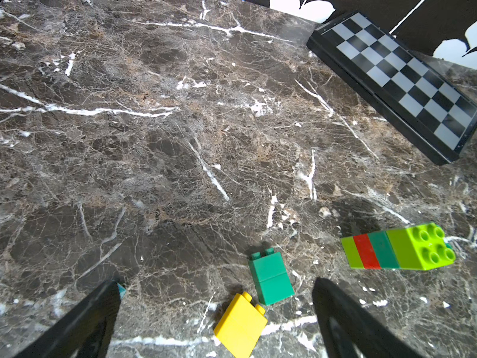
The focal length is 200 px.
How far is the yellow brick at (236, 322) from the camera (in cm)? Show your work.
Real size: about 3.5 cm
Edge pixels: (223, 314), (259, 336)
Size in pixels = sqrt((259 - 223)^2 + (336 - 314)^2) = 42 px
Depth = focal length * real size / size in pixels = 200 * 3.5 / 42 = 16.7 cm
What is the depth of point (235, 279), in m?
0.21
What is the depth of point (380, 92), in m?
0.32
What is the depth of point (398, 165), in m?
0.30
